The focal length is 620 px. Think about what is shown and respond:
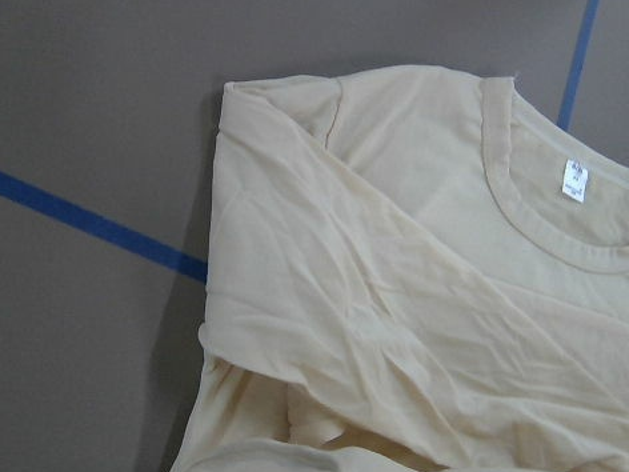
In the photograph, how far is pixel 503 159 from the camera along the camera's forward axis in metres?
0.402

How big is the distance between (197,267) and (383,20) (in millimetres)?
192

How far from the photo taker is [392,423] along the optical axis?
32.8 cm

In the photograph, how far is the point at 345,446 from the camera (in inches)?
12.93

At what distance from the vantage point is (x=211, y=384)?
30.7 centimetres

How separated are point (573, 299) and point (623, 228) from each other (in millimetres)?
73

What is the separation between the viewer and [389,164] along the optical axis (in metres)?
0.369

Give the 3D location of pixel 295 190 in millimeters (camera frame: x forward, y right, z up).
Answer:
(324, -10, 24)

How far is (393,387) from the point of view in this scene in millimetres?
332

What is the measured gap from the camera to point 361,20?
37.4 cm

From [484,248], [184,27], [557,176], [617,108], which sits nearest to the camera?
[184,27]

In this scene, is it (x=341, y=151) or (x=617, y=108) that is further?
(x=617, y=108)

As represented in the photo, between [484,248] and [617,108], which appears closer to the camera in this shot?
[484,248]

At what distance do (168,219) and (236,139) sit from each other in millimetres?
55

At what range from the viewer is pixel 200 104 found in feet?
1.067

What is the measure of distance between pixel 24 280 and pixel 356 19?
0.782 feet

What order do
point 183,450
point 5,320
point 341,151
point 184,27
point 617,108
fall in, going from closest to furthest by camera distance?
point 5,320 < point 183,450 < point 184,27 < point 341,151 < point 617,108

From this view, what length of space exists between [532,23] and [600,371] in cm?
23.8

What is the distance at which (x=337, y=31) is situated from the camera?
0.367 metres

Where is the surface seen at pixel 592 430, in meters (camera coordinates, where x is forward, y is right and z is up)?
(0.396, 0.172, -0.120)

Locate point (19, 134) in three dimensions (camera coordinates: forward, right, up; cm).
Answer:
(28.4, -13.8, 4.8)

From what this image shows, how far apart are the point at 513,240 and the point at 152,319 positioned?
0.760ft

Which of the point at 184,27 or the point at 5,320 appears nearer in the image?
the point at 5,320
